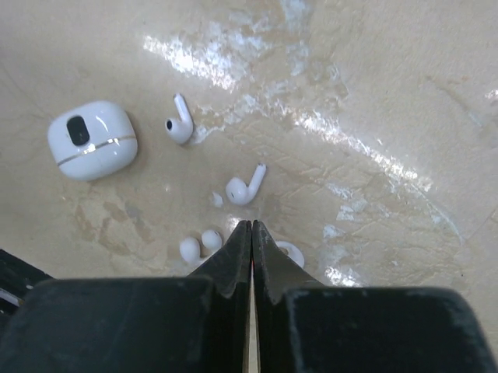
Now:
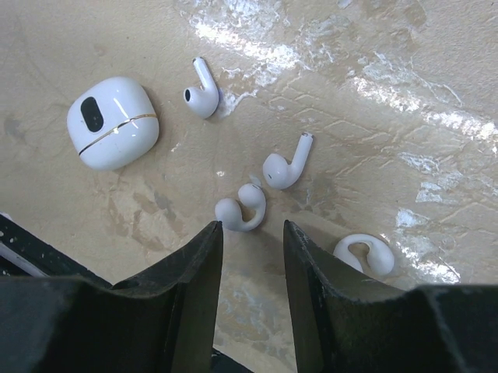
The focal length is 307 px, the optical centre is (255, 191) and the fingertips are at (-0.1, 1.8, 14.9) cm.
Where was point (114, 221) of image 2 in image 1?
[81, 226]
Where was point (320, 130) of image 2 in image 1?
[272, 163]
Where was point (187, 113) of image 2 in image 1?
[163, 137]
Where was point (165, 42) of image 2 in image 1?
[148, 76]
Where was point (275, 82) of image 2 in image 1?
[239, 122]
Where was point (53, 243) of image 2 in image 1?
[7, 247]
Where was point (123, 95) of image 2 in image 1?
[108, 117]
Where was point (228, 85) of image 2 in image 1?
[201, 119]
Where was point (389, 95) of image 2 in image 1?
[322, 142]
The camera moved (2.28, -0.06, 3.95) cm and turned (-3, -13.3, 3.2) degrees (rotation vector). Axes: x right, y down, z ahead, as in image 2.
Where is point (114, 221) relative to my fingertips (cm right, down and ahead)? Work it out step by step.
Same point in image 1: (81, 226)
Lens distortion: small
With the camera's turn undone = (81, 226) rotated by (3, 13.3, -3.2) degrees = (168, 214)
Shift in x = 168 - 114 = 54 px
Pixels from centre = 168 - 255 = -87 px
Depth = (focal length × move right - pixels from centre × move ahead) / shift = (307 × 2.28 - (-87) × 3.95) / 54 = (699.96 - (-343.65)) / 54 = 1043.61 / 54 = 19.3 cm
Right of the camera = (x - centre x) × depth / focal length = (114 - 255) × 19.3 / 307 = -8.9 cm
Down from the camera = (y - centre y) × depth / focal length = (221 - 191) × 19.3 / 307 = 1.9 cm
From the fingertips = (right, down, depth) - fingertips = (-8.9, 1.9, 19.3) - (-0.1, 1.8, 14.9) = (-8.8, 0.1, 4.4) cm
If I closed now, would that point be between the fingertips? no
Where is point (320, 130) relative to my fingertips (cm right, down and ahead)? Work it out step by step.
Same point in image 1: (272, 163)
Lens distortion: small
With the camera's turn undone = (272, 163) rotated by (3, 13.3, -3.2) degrees = (344, 142)
Shift in x = 344 - 320 = 24 px
Pixels from centre = 344 - 255 = 89 px
Depth = (focal length × move right - pixels from centre × move ahead) / shift = (307 × 2.28 - 89 × 3.95) / 24 = (699.96 - 351.55) / 24 = 348.41 / 24 = 14.5 cm
Right of the camera = (x - centre x) × depth / focal length = (320 - 255) × 14.5 / 307 = 3.1 cm
Down from the camera = (y - centre y) × depth / focal length = (130 - 191) × 14.5 / 307 = -2.9 cm
From the fingertips = (right, down, depth) - fingertips = (3.1, -2.9, 14.5) - (-0.1, 1.8, 14.9) = (3.2, -4.7, -0.4) cm
If I closed now, would that point be between the fingertips? no
